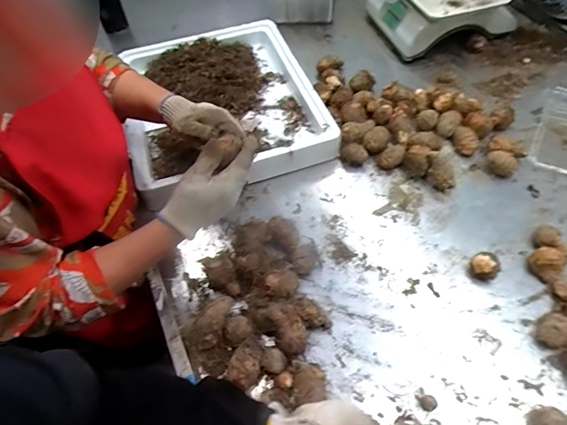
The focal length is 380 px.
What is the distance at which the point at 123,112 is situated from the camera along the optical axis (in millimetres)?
672

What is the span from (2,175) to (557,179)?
85.2 cm

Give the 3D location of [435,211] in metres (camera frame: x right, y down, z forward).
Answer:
(0.270, -0.002, 0.684)

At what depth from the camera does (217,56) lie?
87.2 centimetres

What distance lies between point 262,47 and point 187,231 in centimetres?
60.9

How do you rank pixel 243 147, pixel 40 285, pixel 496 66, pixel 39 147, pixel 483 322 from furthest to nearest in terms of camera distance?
pixel 496 66
pixel 483 322
pixel 243 147
pixel 40 285
pixel 39 147

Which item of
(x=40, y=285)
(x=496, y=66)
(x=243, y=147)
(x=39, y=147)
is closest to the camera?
(x=39, y=147)

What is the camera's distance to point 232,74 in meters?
0.85

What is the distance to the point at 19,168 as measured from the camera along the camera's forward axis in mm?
402

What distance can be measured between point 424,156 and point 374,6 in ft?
1.66

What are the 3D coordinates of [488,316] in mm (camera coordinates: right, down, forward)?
(308, 156, 579)

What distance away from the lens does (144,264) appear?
510 mm

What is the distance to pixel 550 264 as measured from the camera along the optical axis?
1.894 feet

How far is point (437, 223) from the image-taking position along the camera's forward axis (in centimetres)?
67.0

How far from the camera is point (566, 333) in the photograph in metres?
0.53

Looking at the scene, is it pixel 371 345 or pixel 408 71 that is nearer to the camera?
pixel 371 345

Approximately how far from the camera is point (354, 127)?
29.50 inches

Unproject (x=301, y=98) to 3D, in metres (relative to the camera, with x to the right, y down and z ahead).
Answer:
(0.038, -0.243, 0.818)

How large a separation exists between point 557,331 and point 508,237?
0.17 m

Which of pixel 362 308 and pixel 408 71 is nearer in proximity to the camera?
pixel 362 308

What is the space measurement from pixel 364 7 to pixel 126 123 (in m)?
0.70

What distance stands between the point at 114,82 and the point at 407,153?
0.52 metres

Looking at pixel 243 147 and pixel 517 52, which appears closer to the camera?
pixel 243 147
